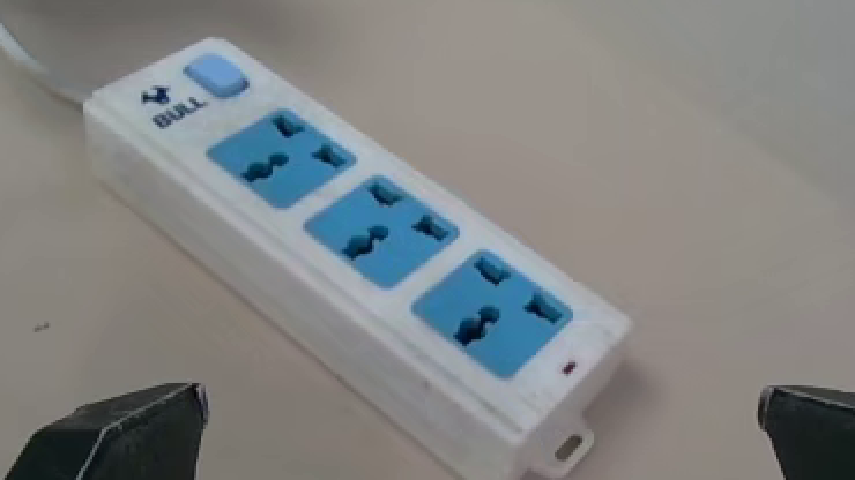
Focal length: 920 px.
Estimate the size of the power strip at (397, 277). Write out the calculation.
True size ≈ 18.6 cm
Edges: (142, 70), (592, 436)
Size in pixels = √((592 - 142)² + (436 - 70)²) = 580 px
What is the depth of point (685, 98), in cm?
39.5
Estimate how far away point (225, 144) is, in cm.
28.4
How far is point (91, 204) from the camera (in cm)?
31.1
